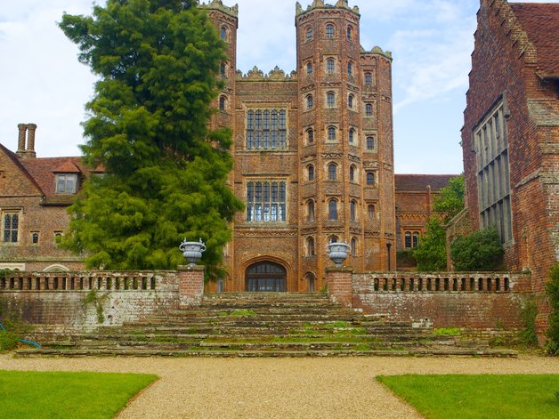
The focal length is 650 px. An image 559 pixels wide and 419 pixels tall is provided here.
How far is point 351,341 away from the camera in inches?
582

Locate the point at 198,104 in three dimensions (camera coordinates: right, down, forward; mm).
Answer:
(-2667, -3437, 21222)

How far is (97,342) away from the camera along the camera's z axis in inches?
588

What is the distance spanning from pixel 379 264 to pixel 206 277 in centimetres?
1677

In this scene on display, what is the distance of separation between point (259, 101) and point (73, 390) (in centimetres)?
2980

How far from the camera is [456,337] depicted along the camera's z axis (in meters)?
15.5

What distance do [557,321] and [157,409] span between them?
1159 centimetres

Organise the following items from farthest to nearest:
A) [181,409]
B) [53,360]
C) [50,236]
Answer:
[50,236], [53,360], [181,409]

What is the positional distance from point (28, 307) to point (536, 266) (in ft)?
46.7

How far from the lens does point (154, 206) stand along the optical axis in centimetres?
2044

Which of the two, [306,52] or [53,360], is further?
[306,52]

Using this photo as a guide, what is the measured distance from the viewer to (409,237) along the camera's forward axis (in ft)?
151

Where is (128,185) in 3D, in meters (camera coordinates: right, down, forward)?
(-4.89, -0.78, 21.00)

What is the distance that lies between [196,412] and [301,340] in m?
6.85

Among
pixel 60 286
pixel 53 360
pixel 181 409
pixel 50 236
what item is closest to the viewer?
pixel 181 409

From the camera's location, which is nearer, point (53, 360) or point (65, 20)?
point (53, 360)

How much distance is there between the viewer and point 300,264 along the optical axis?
115 ft

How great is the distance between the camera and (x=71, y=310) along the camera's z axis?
18135mm

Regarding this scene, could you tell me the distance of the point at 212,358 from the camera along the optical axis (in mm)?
13726

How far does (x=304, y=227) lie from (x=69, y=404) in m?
27.9

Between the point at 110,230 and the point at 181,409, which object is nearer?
the point at 181,409

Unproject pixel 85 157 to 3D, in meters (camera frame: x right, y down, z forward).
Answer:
(-6.24, -1.67, 20.87)

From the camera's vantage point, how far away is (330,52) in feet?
122
